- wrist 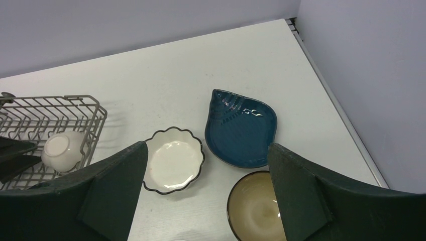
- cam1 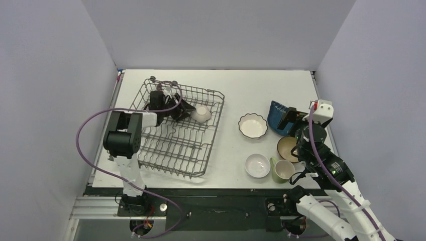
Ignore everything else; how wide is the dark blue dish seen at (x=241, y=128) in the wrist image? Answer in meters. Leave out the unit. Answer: 0.148
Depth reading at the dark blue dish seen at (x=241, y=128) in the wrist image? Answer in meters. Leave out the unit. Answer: 0.482
